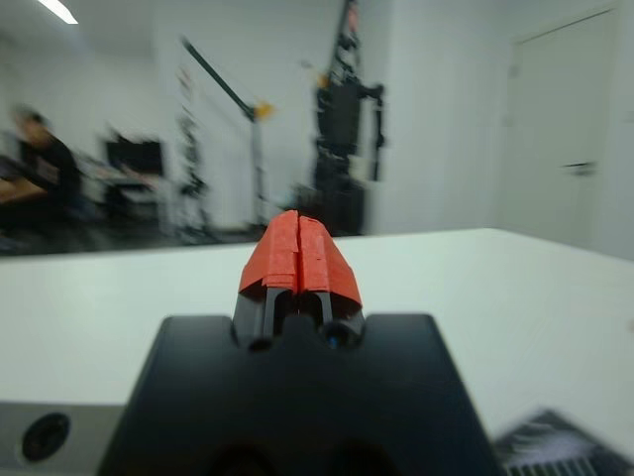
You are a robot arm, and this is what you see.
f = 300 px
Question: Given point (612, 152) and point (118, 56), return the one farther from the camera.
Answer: point (118, 56)

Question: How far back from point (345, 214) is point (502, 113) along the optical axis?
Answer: 3.2 ft

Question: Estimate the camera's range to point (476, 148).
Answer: 10.8 ft

